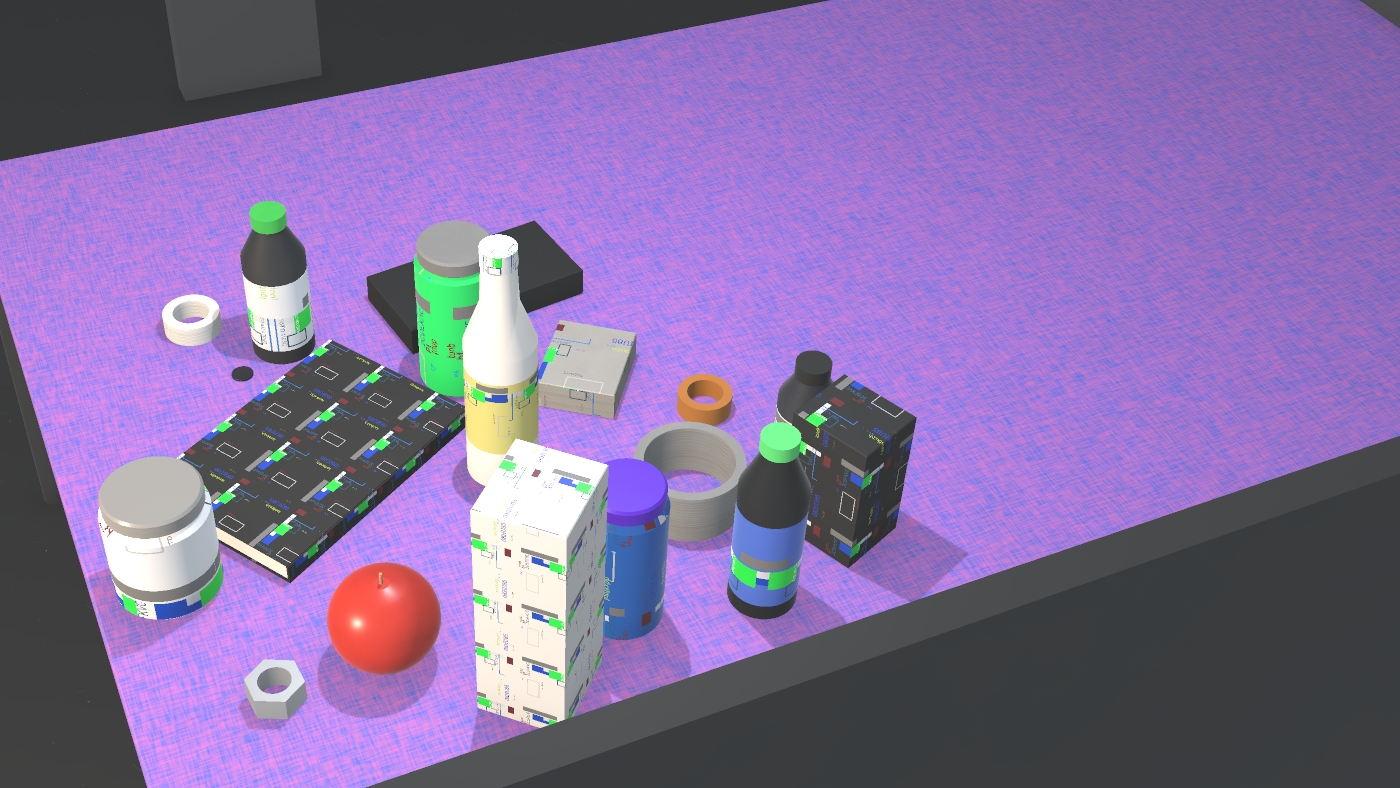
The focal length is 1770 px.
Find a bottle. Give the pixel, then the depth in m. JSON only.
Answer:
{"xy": [769, 526], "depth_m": 1.322}

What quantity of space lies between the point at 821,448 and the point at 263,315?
0.514 meters

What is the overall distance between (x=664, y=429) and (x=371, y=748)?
14.40 inches

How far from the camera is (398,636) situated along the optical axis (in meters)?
1.283

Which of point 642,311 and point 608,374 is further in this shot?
point 642,311

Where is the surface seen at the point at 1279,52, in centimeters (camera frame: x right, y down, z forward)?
(68.6, -40.5, 209.9)

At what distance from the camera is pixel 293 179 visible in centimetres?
179.2

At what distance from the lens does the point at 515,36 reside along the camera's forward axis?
3.291m

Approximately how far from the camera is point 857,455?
53.55 inches

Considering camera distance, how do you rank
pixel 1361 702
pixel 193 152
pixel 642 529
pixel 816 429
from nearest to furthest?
pixel 1361 702 < pixel 642 529 < pixel 816 429 < pixel 193 152

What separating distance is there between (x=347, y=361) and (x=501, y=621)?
1.357 ft

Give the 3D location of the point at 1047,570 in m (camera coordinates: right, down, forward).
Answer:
(0.149, 0.076, 0.762)

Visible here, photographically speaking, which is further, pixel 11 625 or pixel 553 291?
pixel 11 625

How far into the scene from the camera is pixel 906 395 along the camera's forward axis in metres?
1.601

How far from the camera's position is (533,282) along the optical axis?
5.395ft

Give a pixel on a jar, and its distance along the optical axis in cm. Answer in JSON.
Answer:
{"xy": [160, 537], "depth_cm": 129.8}

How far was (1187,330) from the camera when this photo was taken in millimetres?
1695

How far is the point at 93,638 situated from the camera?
2176 millimetres

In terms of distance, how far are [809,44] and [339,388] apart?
785mm
